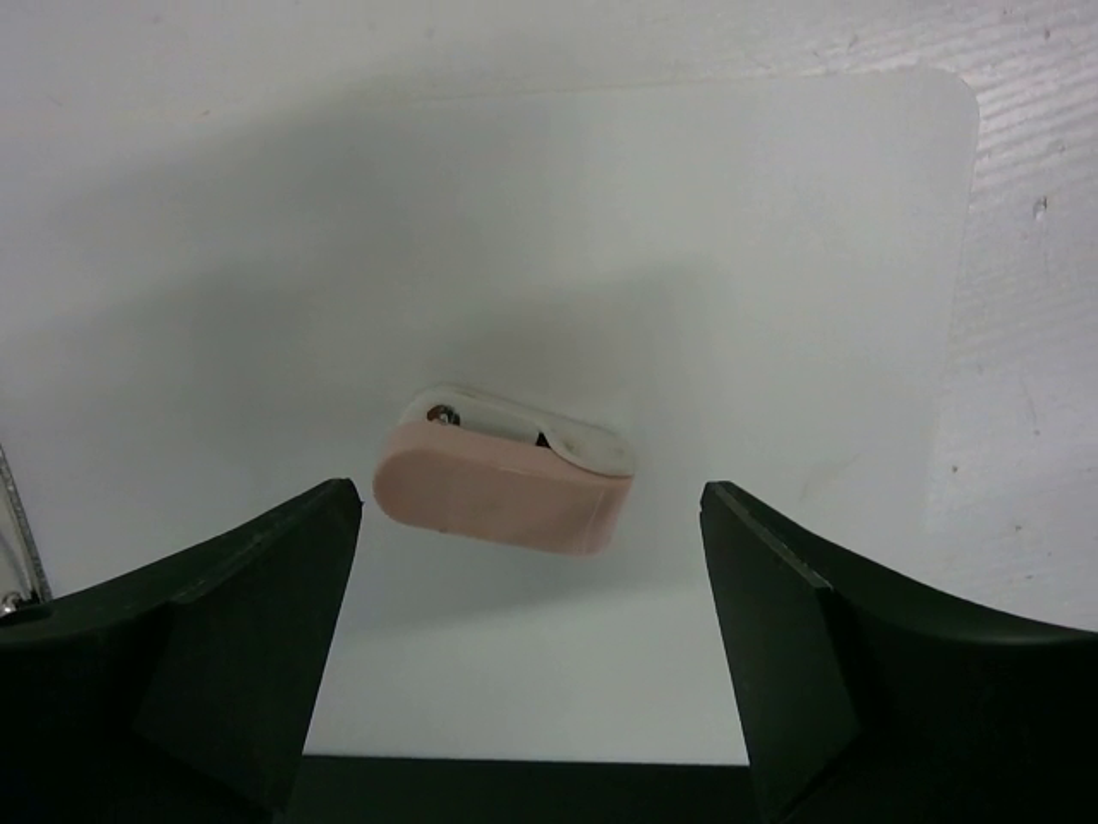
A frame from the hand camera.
Q1. Estimate the physical length of the block from the picture. No need to be exact. Spell it out.
A1. six centimetres

Q2. The block is how far from the camera? No need to be exact. Spell it out.
A2. sixteen centimetres

